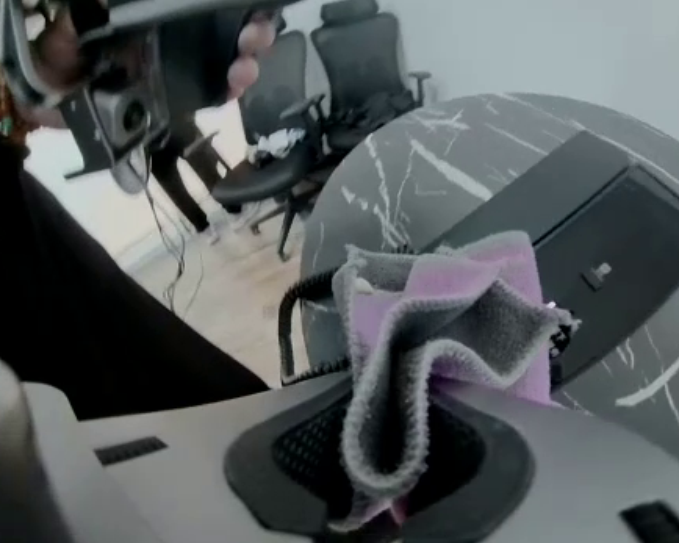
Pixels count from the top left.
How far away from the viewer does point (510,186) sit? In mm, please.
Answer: 129 millimeters
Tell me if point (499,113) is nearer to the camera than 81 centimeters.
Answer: yes
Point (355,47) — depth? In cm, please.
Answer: 103.2 centimeters
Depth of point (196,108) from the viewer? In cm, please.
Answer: 11.1 centimeters
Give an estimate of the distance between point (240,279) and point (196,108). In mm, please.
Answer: 1402 millimeters
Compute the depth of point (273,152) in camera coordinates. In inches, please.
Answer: 44.9 inches
